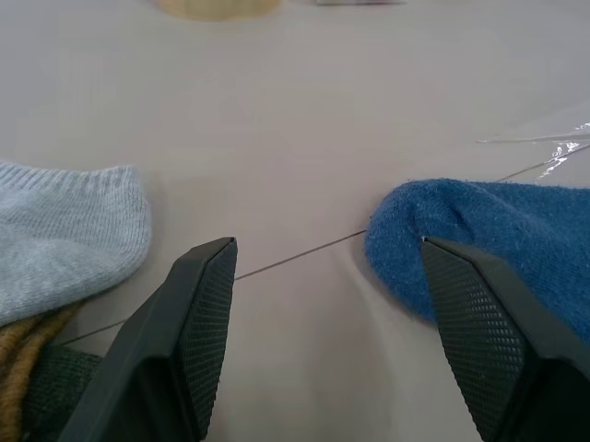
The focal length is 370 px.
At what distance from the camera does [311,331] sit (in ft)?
0.383

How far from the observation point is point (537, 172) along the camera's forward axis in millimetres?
173

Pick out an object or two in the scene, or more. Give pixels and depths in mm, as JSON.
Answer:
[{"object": "pale grey-blue sock", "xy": [65, 229], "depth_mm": 123}]

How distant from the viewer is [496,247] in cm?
13.7

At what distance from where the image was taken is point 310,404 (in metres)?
0.102

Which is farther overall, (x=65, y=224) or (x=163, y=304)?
(x=65, y=224)

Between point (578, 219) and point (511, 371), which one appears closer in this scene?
point (511, 371)

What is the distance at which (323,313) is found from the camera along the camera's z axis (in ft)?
0.398

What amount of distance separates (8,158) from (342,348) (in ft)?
0.564

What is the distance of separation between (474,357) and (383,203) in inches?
3.49

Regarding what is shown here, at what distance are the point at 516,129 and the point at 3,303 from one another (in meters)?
0.237

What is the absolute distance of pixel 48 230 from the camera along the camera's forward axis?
0.397 ft

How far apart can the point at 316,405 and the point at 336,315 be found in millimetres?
29

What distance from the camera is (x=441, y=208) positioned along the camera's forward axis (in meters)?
0.151

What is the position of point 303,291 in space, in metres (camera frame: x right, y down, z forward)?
(0.003, 0.024, 0.127)

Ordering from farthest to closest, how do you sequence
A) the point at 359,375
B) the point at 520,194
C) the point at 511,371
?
the point at 520,194
the point at 359,375
the point at 511,371

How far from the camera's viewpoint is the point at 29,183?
0.141 metres

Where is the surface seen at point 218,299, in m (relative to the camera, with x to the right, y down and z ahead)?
(-0.019, 0.019, 0.088)
